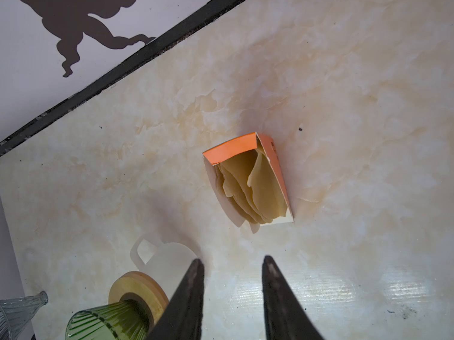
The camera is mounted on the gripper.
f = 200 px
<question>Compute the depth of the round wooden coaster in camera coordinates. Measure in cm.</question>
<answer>Roughly 24.8 centimeters.</answer>
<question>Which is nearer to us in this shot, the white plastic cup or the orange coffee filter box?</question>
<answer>The orange coffee filter box.</answer>
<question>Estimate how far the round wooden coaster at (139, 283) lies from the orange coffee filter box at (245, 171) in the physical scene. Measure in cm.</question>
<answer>Roughly 19.5 centimeters.</answer>
